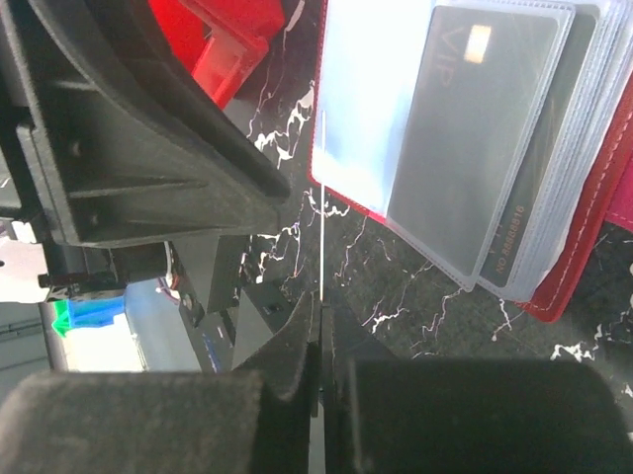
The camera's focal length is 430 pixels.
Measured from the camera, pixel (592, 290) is 0.137 metres away.
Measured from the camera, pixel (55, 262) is 0.437 metres away.
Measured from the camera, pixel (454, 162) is 0.158 metres away.
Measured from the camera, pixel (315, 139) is 0.237 metres away.
